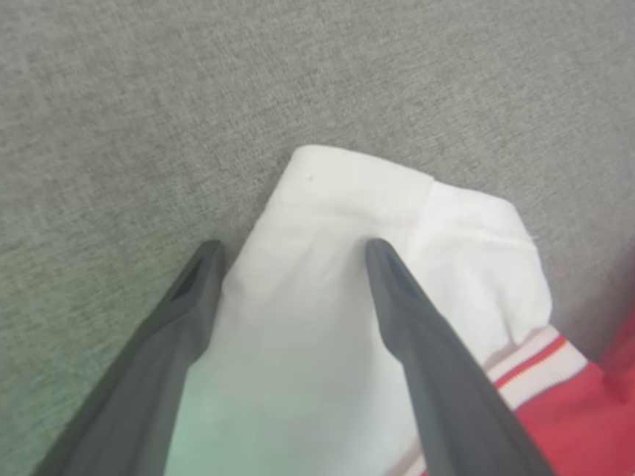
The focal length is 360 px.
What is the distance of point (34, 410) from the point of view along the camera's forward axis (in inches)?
3.77

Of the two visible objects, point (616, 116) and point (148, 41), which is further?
point (616, 116)

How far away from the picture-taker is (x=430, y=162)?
0.454 ft

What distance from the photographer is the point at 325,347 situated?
4.51 inches

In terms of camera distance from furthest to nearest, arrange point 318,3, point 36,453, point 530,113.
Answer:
point 530,113
point 318,3
point 36,453

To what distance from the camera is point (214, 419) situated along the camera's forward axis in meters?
0.11

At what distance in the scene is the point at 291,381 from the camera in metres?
0.11

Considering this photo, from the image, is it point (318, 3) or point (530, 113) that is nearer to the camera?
point (318, 3)

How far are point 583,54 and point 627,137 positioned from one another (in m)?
0.05

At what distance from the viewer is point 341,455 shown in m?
0.12

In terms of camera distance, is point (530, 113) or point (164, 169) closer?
point (164, 169)

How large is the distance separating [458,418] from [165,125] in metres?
0.11

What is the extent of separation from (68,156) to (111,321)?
0.163ft

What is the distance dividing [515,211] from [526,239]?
0.01 meters

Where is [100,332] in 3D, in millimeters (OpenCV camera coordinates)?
(-62, 27, 102)

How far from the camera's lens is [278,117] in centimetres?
12.2

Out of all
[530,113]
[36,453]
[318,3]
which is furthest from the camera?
[530,113]

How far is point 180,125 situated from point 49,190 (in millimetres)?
42

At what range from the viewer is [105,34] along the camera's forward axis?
107 millimetres

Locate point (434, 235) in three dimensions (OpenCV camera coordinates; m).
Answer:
(0.042, -0.001, 0.129)

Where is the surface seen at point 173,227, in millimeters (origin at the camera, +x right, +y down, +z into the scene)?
(-44, -4, 109)

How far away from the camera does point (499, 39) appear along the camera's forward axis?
6.16 inches

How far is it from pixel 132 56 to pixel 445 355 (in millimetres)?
121
